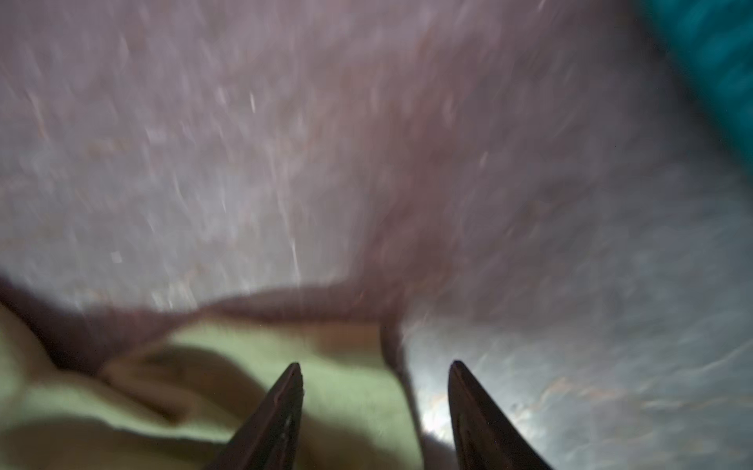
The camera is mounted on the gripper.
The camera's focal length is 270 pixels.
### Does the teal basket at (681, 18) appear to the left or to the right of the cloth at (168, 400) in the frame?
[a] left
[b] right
b

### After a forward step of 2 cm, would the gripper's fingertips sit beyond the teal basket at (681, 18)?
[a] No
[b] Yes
a

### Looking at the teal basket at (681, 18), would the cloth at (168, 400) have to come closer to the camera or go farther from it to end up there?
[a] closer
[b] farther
a

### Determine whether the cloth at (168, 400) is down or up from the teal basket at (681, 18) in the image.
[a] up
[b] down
b

